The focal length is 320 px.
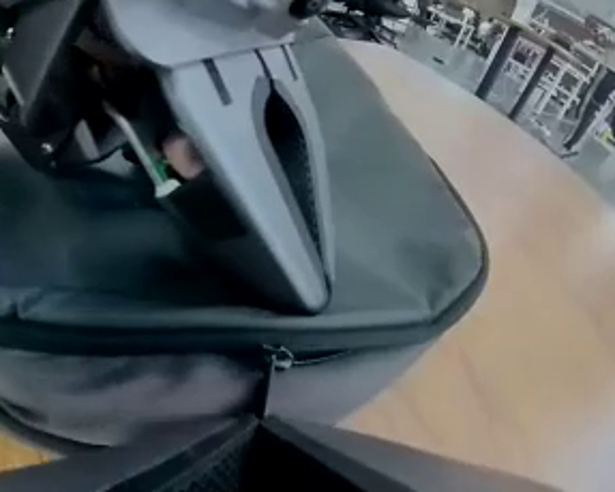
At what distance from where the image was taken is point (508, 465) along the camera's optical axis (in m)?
0.154

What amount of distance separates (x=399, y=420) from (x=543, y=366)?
0.139 meters

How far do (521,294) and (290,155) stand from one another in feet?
0.804

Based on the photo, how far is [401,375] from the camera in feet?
0.584

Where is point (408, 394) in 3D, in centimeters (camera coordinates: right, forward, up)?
(5.9, 17.1, -8.4)

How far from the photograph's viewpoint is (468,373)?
192 mm

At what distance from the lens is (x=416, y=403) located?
16.9 cm

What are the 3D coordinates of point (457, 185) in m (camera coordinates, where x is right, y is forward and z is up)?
(0.174, 0.362, 0.071)

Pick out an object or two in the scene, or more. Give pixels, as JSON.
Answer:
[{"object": "bag", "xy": [63, 264]}]

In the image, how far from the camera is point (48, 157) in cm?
10.6

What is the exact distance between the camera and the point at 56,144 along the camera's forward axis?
102 millimetres

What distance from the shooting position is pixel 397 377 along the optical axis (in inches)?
6.92

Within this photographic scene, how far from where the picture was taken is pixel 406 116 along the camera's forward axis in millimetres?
476
